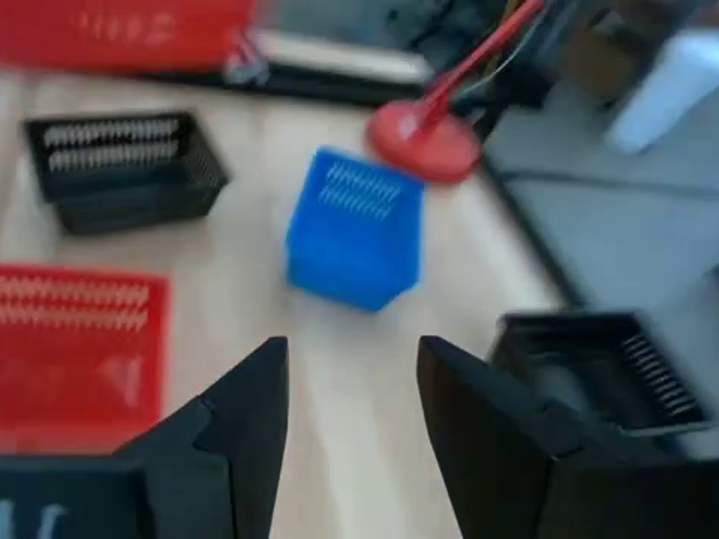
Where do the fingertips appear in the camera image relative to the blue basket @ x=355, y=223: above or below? Below
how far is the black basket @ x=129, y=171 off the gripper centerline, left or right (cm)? 18.7 centimetres to the left
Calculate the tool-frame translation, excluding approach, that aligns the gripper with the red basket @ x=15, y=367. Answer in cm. 20.8 centimetres to the left and 11.8 centimetres down
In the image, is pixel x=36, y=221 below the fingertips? No
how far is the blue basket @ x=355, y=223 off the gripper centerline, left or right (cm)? 4.1 centimetres to the right
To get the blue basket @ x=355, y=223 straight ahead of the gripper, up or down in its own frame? Down
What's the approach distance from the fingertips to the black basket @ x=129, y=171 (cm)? Approx. 38.9 centimetres
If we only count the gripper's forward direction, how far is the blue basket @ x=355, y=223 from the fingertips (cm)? Approx. 40.5 centimetres
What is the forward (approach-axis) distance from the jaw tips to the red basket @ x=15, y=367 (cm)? Approx. 18.7 centimetres
